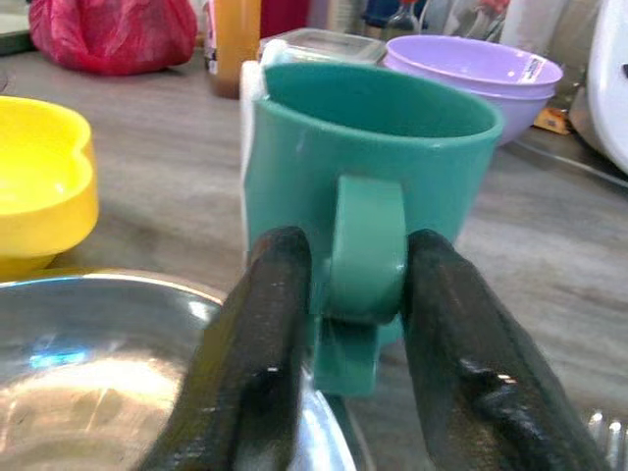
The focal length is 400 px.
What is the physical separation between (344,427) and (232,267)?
10.6 centimetres

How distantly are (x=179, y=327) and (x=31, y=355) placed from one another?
4.6cm

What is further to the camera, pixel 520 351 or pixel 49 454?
pixel 49 454

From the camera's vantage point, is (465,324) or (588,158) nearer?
(465,324)

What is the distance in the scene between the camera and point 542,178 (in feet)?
1.100

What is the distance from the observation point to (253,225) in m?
0.140

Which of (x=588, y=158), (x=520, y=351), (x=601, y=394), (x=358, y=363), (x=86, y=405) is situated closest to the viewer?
(x=520, y=351)

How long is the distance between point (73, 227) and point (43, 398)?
0.055 metres

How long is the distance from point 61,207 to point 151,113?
257 millimetres

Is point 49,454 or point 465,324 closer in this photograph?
point 465,324

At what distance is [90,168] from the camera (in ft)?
0.474

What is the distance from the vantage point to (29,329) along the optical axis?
0.426 ft

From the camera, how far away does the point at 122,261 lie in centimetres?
18.9

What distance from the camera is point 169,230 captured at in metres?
0.214

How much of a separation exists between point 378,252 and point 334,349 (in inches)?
1.18

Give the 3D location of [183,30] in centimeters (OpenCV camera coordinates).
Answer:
(-14.9, -22.7, 45.7)

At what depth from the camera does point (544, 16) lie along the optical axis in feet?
1.493

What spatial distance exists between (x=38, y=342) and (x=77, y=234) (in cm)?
3.7

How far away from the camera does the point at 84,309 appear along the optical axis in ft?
0.443

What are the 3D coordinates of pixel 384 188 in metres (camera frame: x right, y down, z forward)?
(0.017, -0.010, 0.098)

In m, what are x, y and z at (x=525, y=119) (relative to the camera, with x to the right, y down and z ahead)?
(0.166, -0.087, 0.314)

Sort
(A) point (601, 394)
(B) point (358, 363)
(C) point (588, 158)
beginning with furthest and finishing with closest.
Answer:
(C) point (588, 158) > (A) point (601, 394) > (B) point (358, 363)

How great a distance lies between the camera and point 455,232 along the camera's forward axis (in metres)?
0.144
